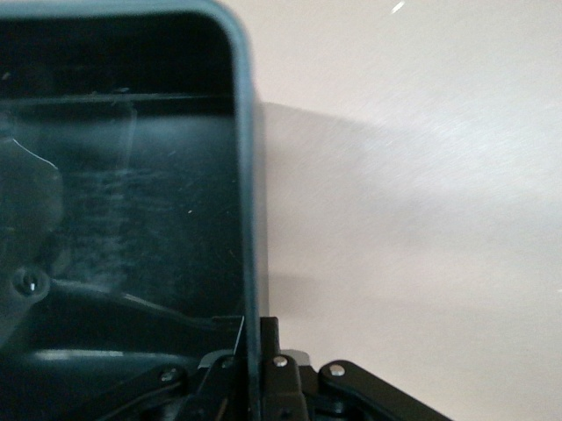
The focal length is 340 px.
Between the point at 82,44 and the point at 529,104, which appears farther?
the point at 529,104

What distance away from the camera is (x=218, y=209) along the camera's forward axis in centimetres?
19.6

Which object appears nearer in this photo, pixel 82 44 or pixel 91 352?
pixel 82 44

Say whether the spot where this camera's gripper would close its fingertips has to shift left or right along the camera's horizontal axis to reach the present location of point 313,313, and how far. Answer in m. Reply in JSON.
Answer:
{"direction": "right", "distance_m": 0.030}

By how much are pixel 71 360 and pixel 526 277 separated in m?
0.286

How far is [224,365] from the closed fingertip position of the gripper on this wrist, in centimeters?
5.0

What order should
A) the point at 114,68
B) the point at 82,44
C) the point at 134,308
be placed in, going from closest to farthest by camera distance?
the point at 82,44 < the point at 114,68 < the point at 134,308

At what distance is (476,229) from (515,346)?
83 millimetres

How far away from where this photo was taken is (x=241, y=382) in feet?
0.362

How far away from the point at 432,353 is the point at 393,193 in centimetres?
10.8

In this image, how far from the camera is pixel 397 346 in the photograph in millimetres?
217

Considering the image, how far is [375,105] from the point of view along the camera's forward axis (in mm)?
193

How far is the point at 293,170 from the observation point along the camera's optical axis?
0.200 meters

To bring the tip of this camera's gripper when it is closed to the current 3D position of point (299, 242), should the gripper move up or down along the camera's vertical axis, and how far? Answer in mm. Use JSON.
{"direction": "up", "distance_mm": 41}

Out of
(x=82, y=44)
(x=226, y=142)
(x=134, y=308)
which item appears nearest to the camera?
(x=82, y=44)

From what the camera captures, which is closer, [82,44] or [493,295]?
[82,44]

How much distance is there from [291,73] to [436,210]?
11.7 centimetres

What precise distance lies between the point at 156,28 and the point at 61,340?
0.201m

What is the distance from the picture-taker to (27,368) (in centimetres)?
20.9

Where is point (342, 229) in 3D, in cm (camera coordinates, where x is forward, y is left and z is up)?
(20.6, -3.5, -1.1)

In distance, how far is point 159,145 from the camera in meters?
0.189

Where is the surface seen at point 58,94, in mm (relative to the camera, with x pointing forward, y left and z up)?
(180, 120, 63)

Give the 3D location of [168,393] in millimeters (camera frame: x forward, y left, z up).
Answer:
(103, 35, -56)

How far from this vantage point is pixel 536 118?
0.628ft

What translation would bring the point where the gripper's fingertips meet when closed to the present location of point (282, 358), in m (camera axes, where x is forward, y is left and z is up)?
(-0.045, -0.010, 0.008)

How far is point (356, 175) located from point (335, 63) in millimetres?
64

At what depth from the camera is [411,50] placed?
0.614ft
